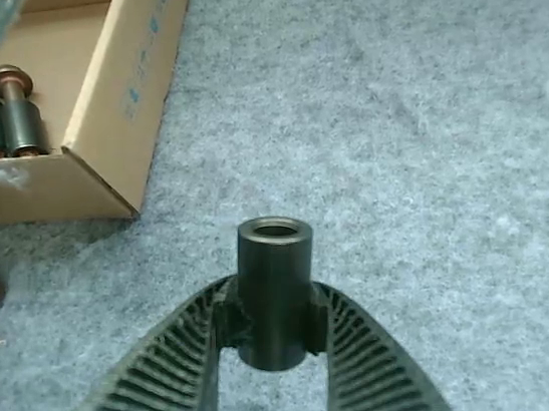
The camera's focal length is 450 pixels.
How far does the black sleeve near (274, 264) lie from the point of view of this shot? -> 107 millimetres
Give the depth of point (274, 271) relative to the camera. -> 107 millimetres
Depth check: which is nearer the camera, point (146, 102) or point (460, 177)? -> point (460, 177)
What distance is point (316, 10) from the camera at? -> 245 millimetres
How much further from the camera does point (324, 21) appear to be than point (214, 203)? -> 36 millimetres
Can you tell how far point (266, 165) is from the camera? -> 207 millimetres
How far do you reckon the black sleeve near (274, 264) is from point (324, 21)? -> 176 millimetres
